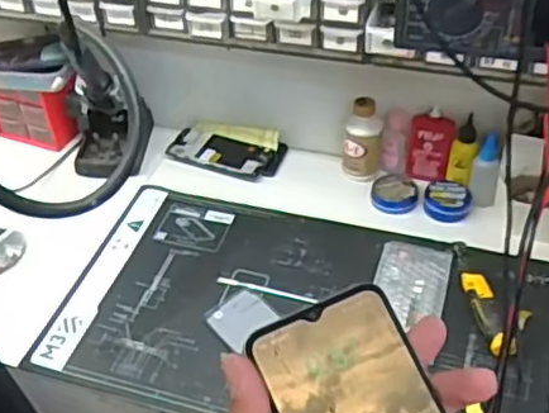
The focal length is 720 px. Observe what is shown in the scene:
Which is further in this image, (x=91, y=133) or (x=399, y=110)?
(x=91, y=133)

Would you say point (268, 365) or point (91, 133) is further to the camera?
point (91, 133)

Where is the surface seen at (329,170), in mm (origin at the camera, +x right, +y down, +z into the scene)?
(78, -51, 1039)

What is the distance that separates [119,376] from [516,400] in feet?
1.417

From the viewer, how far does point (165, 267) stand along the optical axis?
921mm

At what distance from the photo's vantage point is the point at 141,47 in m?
1.061

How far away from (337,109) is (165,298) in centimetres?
36.1

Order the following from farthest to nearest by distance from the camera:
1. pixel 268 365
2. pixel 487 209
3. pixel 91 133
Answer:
pixel 91 133, pixel 487 209, pixel 268 365

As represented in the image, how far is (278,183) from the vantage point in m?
1.029

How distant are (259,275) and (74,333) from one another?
23.6 centimetres

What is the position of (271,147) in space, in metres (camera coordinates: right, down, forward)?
(-0.005, -0.086, 1.063)

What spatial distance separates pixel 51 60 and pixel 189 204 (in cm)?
28.2

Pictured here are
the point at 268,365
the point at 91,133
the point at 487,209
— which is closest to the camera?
the point at 268,365

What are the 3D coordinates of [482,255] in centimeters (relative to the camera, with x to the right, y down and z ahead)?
(25.0, 5.9, 88.2)

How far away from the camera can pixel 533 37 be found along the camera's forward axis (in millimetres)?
541

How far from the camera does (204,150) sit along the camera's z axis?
3.503 feet

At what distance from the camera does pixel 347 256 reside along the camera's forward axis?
0.920m

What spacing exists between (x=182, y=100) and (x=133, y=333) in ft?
1.335

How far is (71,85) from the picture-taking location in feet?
3.322

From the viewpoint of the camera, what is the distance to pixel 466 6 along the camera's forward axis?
52.9 cm

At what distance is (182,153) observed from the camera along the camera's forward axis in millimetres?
1064

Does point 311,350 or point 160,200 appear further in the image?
point 160,200

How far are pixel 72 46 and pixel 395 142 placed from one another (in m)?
0.453
